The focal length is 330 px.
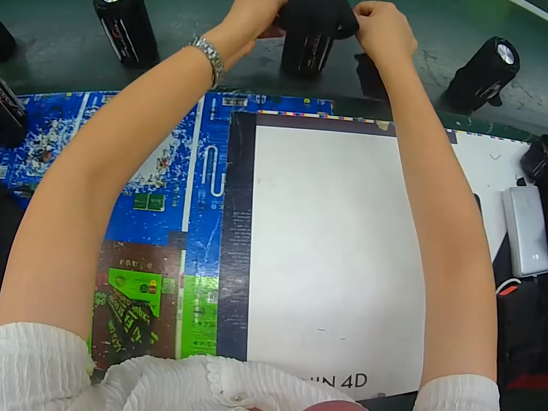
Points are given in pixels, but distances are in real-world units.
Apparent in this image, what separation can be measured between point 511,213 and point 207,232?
17.04 inches

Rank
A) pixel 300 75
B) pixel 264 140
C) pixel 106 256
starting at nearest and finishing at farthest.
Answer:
pixel 106 256, pixel 264 140, pixel 300 75

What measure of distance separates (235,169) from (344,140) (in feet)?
0.488

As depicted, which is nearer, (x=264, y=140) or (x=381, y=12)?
(x=381, y=12)

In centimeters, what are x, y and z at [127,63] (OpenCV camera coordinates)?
(-21.7, -20.7, 41.4)

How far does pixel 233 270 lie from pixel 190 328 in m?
0.082

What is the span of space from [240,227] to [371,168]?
0.605 feet

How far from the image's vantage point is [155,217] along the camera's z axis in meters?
0.366

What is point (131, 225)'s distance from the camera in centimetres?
35.9

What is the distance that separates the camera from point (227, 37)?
11.87 inches

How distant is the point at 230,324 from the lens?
0.339 meters

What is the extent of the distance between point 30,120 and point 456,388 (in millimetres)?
587

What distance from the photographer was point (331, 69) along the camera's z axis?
454mm

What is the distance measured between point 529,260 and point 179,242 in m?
0.482

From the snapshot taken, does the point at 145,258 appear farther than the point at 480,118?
No

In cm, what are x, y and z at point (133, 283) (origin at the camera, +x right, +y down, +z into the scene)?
(-15.8, 9.1, 34.0)

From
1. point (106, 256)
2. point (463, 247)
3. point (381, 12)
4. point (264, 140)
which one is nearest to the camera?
point (463, 247)

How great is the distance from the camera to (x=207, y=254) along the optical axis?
0.361 meters

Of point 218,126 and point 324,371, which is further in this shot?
point 218,126

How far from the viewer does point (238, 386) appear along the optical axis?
0.878 feet

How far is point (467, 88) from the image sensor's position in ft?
1.402

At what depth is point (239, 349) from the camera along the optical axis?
32.9cm

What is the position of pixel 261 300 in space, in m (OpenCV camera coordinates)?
(-0.013, 0.105, 0.349)
